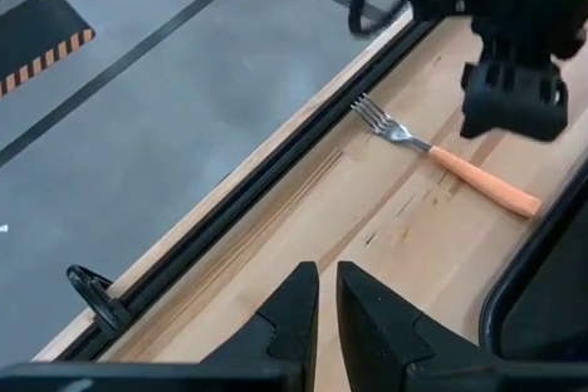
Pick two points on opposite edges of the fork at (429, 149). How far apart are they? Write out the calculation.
Actual span ≈ 20.6 cm
Endpoints: (353, 103), (534, 213)
Span in pixels = √((534 - 353)² + (213 - 103)²) = 212 px
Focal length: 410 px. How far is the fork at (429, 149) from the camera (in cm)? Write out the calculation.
Depth = focal length × actual span / span in pixels = 410 × 20.6 / 212 = 39.8 cm
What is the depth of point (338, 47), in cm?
162.2
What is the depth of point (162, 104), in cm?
160.1
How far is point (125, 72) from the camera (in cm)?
170.2
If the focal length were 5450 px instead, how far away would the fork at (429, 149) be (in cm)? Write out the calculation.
Depth = focal length × actual span / span in pixels = 5450 × 20.6 / 212 = 529.6 cm
